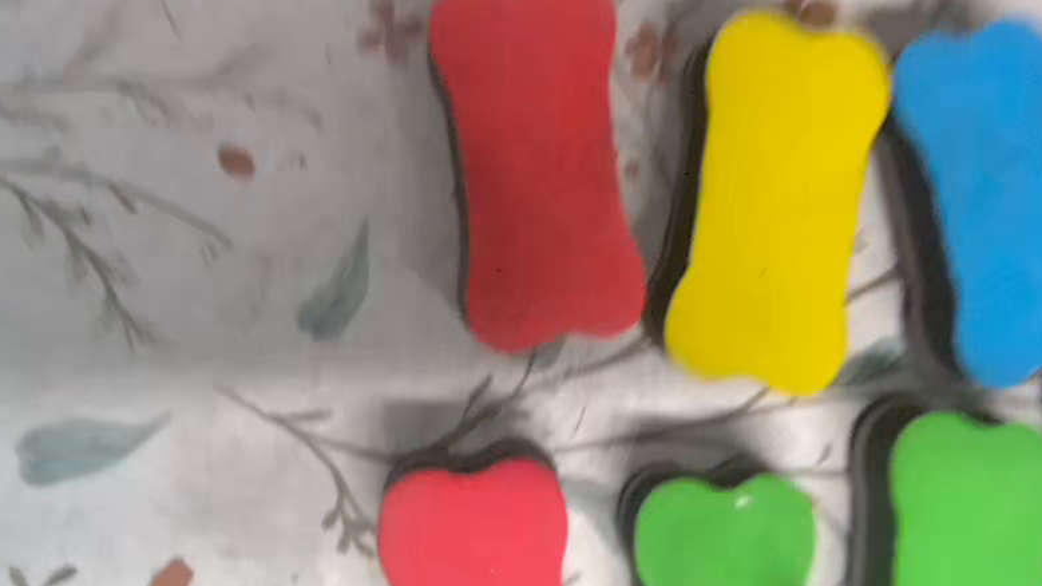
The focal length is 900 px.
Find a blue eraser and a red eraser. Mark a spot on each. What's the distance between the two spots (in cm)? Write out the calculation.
Blue eraser: at (978, 87), depth ≈ 18.8 cm
Red eraser: at (523, 42), depth ≈ 17.6 cm
Gap in the image plane ≈ 9.5 cm
Depth gap = 18.8 - 17.6 = 1.2 cm
Distance = √(gap in the image plane² + depth gap²) = √(9.5² + 1.2²) = 9.6 cm
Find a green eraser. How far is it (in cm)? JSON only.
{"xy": [720, 538], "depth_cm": 18.3}
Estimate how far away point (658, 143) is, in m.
0.200
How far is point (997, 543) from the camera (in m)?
0.189
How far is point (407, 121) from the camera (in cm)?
19.4
